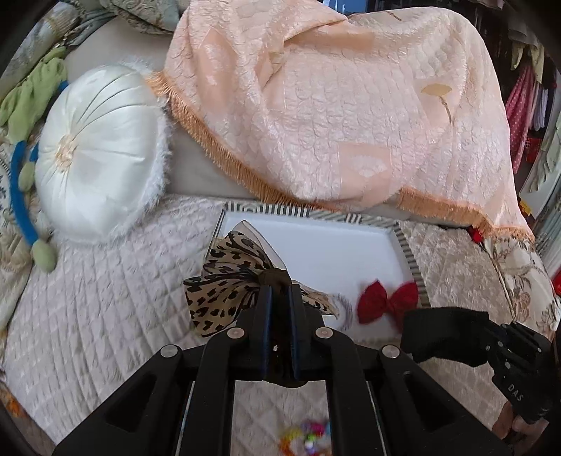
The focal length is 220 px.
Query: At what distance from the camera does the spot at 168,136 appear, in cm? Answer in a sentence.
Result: The spot at 168,136 sits 31.7 centimetres from the camera.
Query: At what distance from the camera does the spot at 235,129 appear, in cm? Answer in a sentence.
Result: The spot at 235,129 sits 33.9 centimetres from the camera.
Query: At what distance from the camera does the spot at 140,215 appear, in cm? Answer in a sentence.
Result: The spot at 140,215 sits 32.2 centimetres from the camera.
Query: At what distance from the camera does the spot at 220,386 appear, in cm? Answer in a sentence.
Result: The spot at 220,386 sits 5.1 centimetres from the camera.
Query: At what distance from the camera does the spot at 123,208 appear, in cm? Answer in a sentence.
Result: The spot at 123,208 sits 29.5 centimetres from the camera.
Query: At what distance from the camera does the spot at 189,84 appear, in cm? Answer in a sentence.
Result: The spot at 189,84 sits 29.0 centimetres from the camera.
